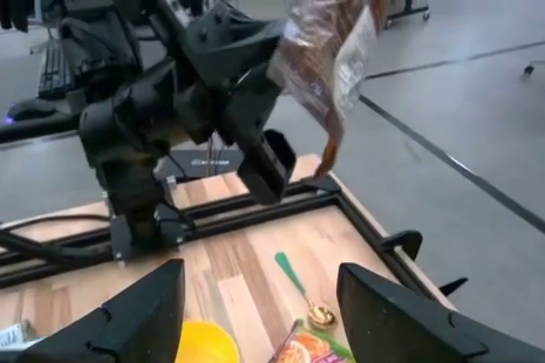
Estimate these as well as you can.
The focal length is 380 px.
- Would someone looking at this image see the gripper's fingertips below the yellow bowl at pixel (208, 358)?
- No.
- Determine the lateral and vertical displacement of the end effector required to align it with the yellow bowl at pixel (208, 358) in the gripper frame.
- The gripper should go 36 mm left and 295 mm down.
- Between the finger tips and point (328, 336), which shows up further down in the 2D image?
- In the 2D image, point (328, 336) appears further down.
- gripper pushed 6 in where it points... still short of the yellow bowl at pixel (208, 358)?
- yes
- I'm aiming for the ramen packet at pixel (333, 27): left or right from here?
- Confirmed: right.
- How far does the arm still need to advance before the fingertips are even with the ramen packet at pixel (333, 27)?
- Close to 82 mm.
